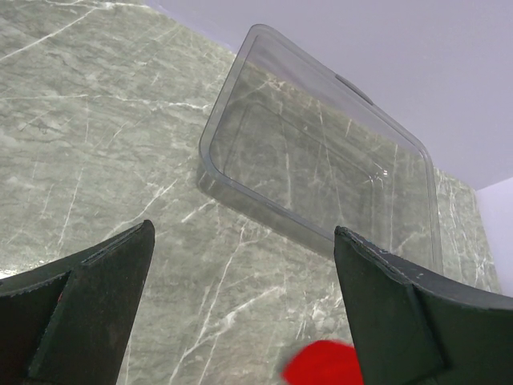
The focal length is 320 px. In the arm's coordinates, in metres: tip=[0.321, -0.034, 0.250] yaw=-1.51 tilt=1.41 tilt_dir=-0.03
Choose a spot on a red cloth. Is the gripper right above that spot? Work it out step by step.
Red cloth: at (326, 362)
Going straight down, the gripper lands at: (133, 303)
Offset right in the picture ≈ 0.238 m
Offset up in the picture ≈ -0.051 m
Picture right, in the arm's axes = (cos(yaw), sin(yaw)) = (cos(-1.51), sin(-1.51)) = (0.061, -0.998)
Picture up, in the arm's axes = (-sin(yaw), cos(yaw)) = (0.998, 0.061)
Move = offset right × picture right + offset up × picture up = 0.238 × (0.061, -0.998) + (-0.051) × (0.998, 0.061) = (-0.036, -0.241) m
New position = tip + move = (0.321, -0.034) + (-0.036, -0.241) = (0.285, -0.275) m
Length of the move = √((-0.036)² + (-0.241)²) = 0.244 m
Lined up (within 0.02 m)? 0.244 ≥ 0.02, so no
